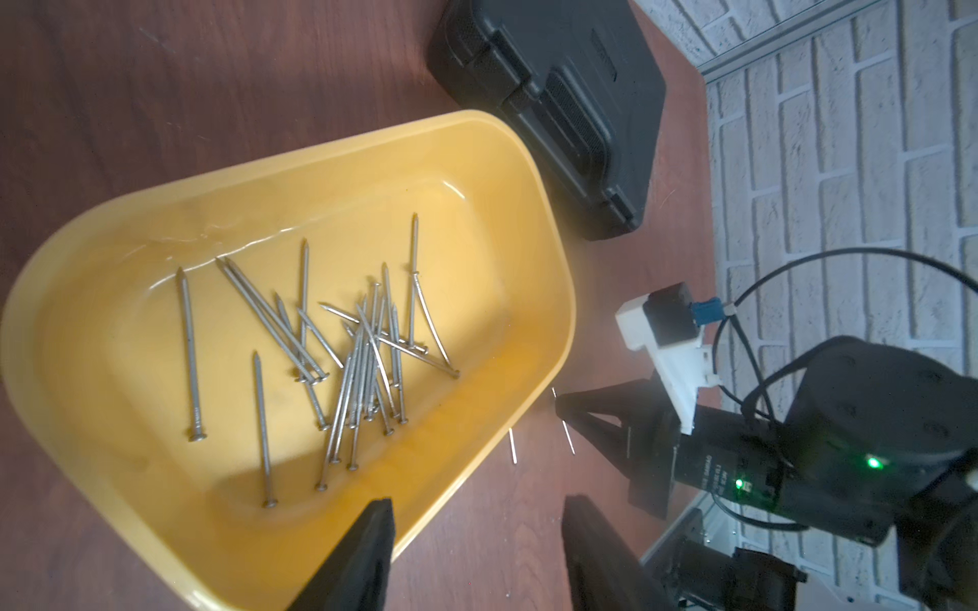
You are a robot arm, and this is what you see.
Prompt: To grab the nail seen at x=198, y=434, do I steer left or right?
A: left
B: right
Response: A: left

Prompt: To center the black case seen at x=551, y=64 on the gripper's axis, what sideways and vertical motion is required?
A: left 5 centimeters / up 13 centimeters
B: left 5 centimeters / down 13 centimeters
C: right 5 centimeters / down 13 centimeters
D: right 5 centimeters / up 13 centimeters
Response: D: right 5 centimeters / up 13 centimeters

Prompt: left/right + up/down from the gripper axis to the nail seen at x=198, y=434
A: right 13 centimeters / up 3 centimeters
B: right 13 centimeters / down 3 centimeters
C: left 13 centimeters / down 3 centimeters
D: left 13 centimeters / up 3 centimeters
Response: C: left 13 centimeters / down 3 centimeters

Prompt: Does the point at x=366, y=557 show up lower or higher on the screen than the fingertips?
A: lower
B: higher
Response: A: lower

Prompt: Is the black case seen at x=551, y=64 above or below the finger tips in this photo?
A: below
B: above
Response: B: above

